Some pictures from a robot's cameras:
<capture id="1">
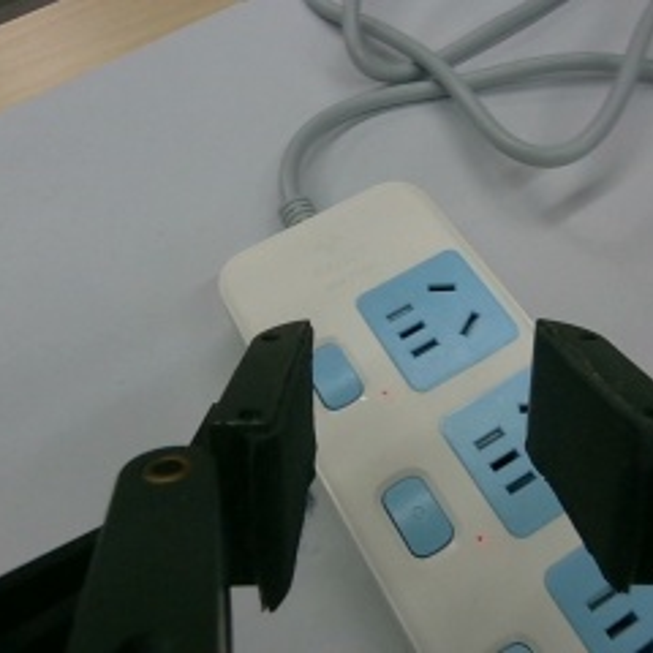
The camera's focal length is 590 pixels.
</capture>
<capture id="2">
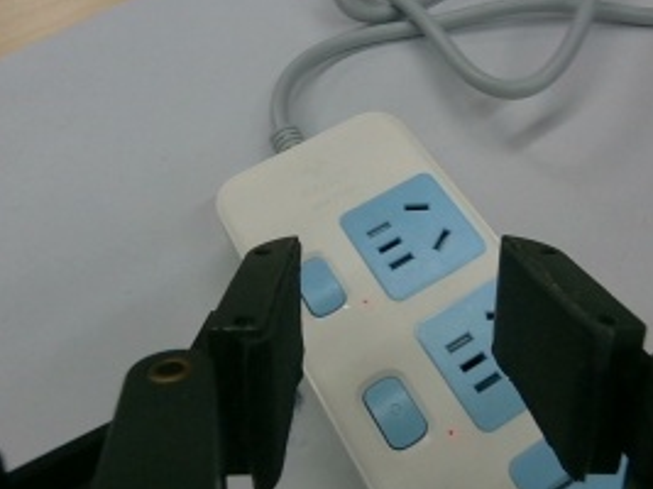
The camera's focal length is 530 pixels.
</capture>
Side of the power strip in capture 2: right.
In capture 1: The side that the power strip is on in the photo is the right.
